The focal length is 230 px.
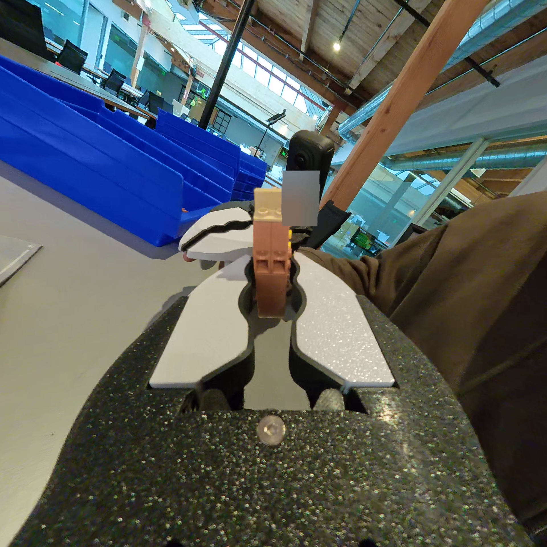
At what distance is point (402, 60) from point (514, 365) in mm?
4976

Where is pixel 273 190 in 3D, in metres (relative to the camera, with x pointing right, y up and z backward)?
(0.000, 0.037, -0.104)

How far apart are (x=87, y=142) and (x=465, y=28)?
6.925 feet

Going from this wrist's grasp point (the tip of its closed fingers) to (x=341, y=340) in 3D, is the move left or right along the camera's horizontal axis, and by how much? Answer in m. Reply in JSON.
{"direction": "right", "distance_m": 0.023}

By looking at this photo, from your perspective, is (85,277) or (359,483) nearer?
(359,483)

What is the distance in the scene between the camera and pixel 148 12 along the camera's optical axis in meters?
4.986

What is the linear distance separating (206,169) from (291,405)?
42.6 centimetres

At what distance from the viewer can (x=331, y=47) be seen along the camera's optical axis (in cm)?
418.1

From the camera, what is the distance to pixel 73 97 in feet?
1.233

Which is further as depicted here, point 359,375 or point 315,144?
point 315,144

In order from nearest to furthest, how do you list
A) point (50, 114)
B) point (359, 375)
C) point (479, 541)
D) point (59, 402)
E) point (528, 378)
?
point (479, 541) < point (359, 375) < point (59, 402) < point (528, 378) < point (50, 114)

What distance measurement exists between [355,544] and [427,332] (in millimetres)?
308

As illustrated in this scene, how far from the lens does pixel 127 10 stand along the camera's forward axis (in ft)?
16.275

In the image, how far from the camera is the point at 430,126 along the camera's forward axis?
3.375 metres

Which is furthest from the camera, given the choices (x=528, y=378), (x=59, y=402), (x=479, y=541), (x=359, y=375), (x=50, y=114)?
(x=50, y=114)

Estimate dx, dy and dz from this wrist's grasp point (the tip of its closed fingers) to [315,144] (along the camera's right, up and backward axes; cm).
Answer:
(4.0, 11.1, -6.9)

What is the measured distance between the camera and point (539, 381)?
0.192 meters

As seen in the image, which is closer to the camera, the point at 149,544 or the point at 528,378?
the point at 149,544

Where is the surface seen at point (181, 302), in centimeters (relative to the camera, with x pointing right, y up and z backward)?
(-3.7, -1.1, -9.1)

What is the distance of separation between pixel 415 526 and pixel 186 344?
6.5 centimetres

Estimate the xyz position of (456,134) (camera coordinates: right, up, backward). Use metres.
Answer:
(2.261, 1.717, -2.831)

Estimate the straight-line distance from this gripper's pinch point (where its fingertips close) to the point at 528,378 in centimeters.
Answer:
25.0

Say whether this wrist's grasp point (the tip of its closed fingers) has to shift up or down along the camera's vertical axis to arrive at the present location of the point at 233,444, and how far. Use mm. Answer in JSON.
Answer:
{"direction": "down", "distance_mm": 45}

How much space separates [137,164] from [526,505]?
1.488 ft

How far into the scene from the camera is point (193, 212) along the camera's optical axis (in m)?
0.332

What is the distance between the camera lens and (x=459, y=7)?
4.189 feet

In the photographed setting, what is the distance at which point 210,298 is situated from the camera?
9.3 cm
